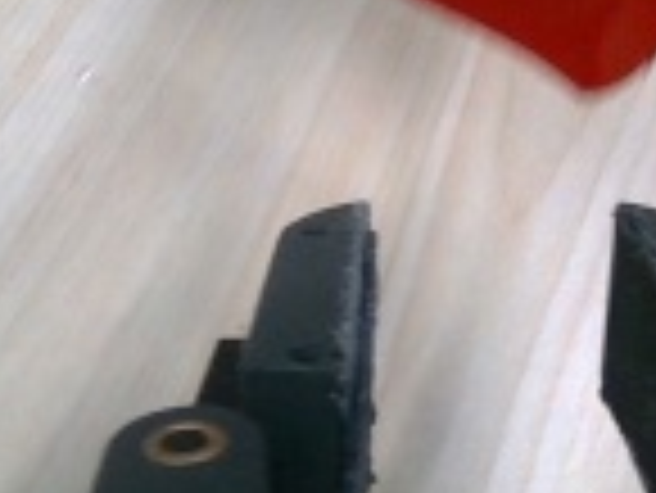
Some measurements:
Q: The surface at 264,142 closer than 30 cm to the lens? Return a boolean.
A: true
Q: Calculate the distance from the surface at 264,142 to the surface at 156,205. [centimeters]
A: approx. 2.0 cm
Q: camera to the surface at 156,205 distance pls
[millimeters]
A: approx. 154 mm
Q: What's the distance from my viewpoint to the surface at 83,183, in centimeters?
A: approx. 15.4 cm
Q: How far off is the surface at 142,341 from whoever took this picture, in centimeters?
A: approx. 14.6 cm
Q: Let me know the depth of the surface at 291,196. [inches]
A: approx. 6.2 in
